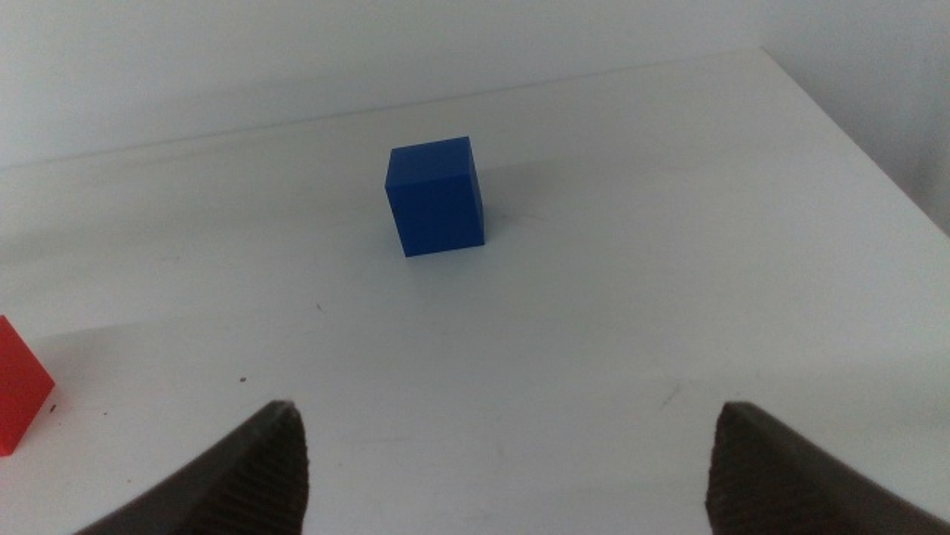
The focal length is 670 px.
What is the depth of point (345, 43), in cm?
61.2
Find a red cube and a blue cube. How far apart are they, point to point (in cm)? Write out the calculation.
Red cube: pixel (18, 388), depth ≈ 34.9 cm
Blue cube: pixel (438, 196), depth ≈ 39.8 cm
Offset in the image plane ≈ 23.9 cm
Depth offset = 39.8 - 34.9 = 4.9 cm
Distance = sqrt(offset in the image plane^2 + depth offset^2) = sqrt(23.9^2 + 4.9^2) = 24.4 cm
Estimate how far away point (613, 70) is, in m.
0.62
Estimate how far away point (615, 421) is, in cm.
28.9
